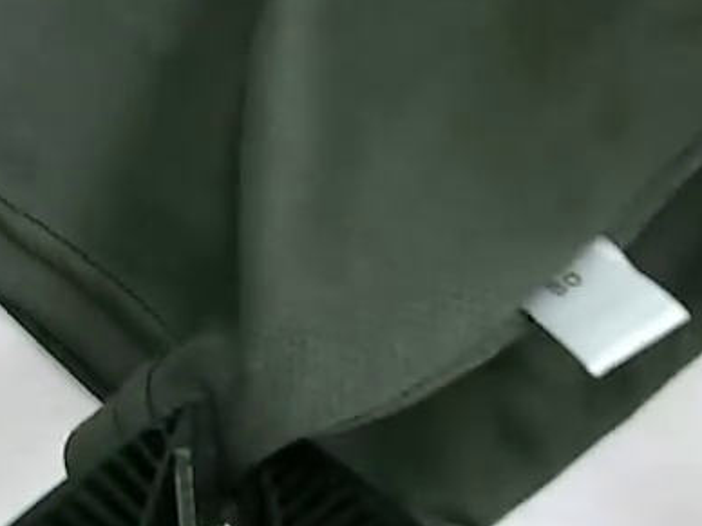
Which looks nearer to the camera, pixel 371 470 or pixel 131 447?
pixel 131 447

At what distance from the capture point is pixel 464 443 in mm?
179

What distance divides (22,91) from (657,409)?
156mm

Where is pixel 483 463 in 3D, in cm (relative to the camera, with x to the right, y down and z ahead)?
(2.9, 4.4, 18.0)

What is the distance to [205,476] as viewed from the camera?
0.387 feet

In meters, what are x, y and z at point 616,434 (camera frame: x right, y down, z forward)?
(0.058, 0.038, 0.185)

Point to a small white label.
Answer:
(603, 313)

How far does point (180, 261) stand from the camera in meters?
0.179

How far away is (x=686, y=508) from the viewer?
0.611 ft

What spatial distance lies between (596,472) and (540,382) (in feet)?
0.086

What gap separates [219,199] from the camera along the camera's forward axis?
0.179 metres

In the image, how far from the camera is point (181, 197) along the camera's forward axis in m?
0.179

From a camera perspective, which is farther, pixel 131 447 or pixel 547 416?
pixel 547 416

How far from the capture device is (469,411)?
7.04 inches

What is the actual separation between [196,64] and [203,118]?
1.2 centimetres

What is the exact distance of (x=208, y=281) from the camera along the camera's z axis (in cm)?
17.9

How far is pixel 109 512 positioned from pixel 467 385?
0.320 feet
